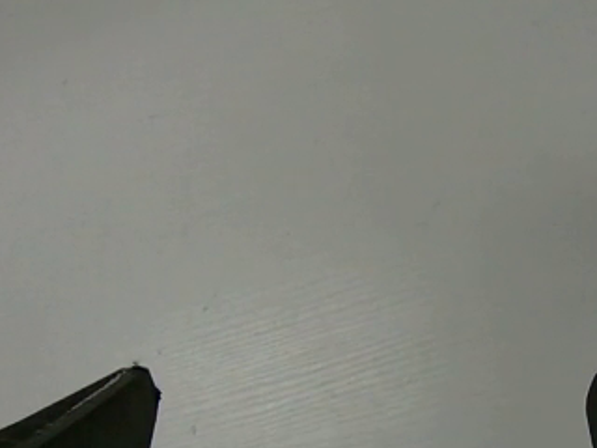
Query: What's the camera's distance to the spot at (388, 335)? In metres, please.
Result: 0.37 metres
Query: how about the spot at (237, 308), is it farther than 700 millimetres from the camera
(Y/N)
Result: N
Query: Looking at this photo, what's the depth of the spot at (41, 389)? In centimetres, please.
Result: 44 centimetres
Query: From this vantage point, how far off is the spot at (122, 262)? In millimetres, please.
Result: 449 millimetres
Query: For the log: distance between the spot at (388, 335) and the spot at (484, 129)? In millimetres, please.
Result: 122 millimetres
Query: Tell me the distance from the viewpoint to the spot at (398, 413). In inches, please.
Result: 14 inches
